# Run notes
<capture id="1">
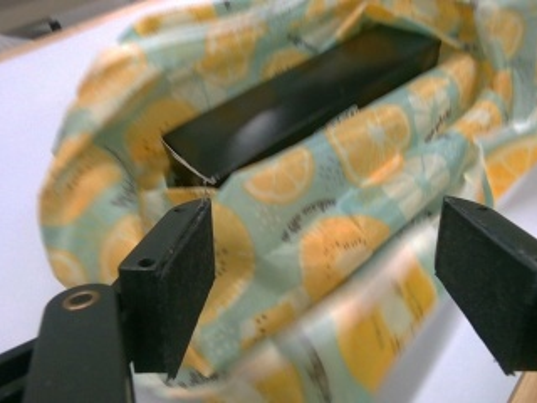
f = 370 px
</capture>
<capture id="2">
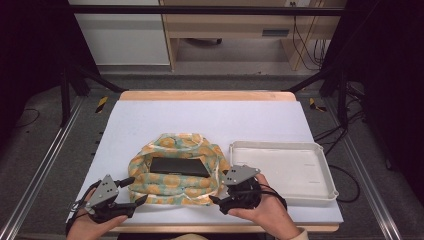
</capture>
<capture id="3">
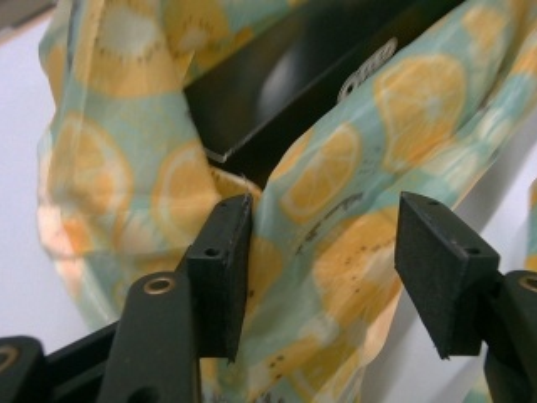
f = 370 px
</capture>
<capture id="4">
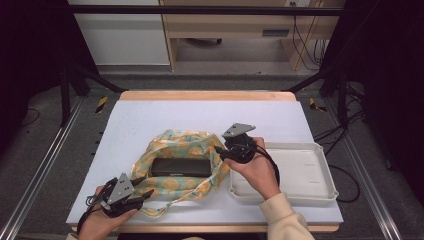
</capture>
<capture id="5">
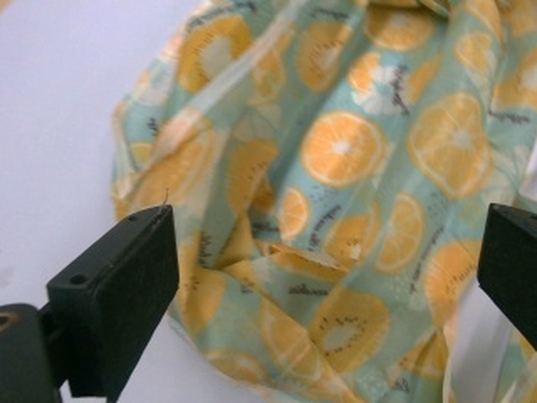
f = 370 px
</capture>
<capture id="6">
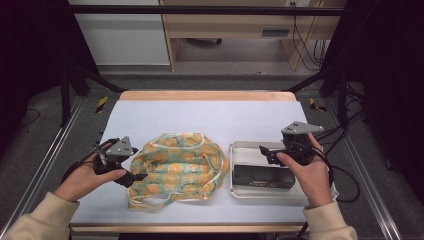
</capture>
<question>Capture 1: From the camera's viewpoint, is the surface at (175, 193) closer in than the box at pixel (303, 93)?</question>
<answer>Yes</answer>
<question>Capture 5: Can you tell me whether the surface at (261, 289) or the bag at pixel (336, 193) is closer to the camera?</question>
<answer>Out of the surface at (261, 289) and the bag at pixel (336, 193), closest to the camera is the surface at (261, 289).</answer>
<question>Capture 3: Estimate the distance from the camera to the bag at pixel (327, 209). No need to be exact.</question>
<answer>Relative to the camera, the bag at pixel (327, 209) sits at a depth of 12 cm.</answer>
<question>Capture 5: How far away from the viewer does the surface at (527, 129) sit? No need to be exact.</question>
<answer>Along the camera's viewing axis, the surface at (527, 129) is 17 cm out.</answer>
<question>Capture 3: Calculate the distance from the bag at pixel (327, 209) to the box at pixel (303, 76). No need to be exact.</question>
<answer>From the bag at pixel (327, 209) to the box at pixel (303, 76) it is 6 cm.</answer>
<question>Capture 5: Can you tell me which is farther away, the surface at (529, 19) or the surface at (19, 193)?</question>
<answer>Of the surface at (529, 19) and the surface at (19, 193), the one farther from the camera is the surface at (19, 193).</answer>
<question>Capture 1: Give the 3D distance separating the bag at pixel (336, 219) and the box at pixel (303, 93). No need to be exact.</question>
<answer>The bag at pixel (336, 219) and the box at pixel (303, 93) sit about 8 cm from each other.</answer>
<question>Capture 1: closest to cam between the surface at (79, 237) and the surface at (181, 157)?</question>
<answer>Of the surface at (79, 237) and the surface at (181, 157), the camera is closer to the surface at (79, 237).</answer>
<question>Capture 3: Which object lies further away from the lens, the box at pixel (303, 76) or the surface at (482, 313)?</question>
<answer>Of the two, the box at pixel (303, 76) and the surface at (482, 313), the farther is the box at pixel (303, 76).</answer>
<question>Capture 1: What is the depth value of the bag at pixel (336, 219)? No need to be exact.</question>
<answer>The camera sees the bag at pixel (336, 219) at a depth of 17 cm.</answer>
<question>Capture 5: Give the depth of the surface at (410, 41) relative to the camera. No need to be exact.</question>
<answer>Along the camera's viewing axis, the surface at (410, 41) is 24 cm out.</answer>
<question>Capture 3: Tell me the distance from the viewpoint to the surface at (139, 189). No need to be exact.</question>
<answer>Relative to the camera, the surface at (139, 189) sits at a depth of 10 cm.</answer>
